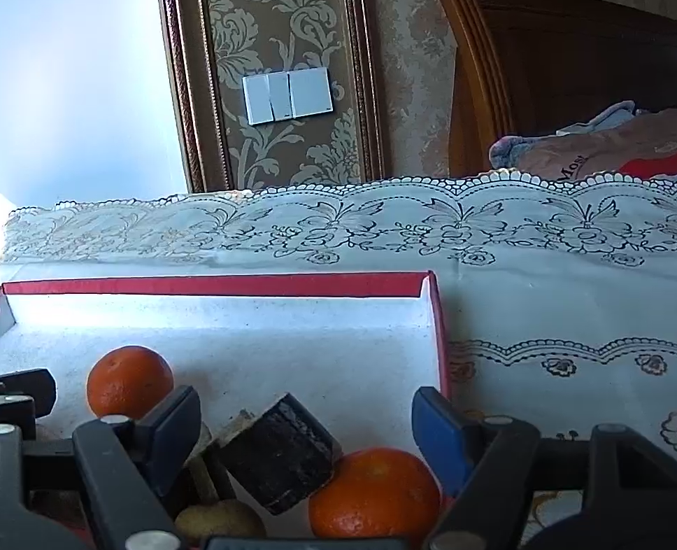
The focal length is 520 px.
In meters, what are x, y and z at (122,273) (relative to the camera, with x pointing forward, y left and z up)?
(0.433, 0.190, 0.001)

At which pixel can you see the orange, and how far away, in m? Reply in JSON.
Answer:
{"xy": [374, 494], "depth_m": 0.152}

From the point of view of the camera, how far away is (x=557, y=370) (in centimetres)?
24.6

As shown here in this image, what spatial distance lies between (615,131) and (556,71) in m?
0.222

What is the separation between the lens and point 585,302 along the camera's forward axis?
306 millimetres

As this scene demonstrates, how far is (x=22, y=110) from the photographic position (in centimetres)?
75.0

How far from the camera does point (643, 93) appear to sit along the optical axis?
1.490 m

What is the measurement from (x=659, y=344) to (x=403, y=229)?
0.845ft

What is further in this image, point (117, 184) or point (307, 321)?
point (117, 184)

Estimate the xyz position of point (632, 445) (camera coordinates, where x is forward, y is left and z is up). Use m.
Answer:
(0.076, -0.051, -0.029)

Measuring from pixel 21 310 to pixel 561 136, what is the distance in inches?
44.08

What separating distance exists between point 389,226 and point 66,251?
341 millimetres

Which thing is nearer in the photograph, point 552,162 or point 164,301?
point 164,301

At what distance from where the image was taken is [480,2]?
42.40 inches

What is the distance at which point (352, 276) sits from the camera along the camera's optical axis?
0.300 meters

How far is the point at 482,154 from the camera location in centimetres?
113.9

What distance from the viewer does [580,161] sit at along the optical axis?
94.2 cm

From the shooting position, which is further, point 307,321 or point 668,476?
point 307,321
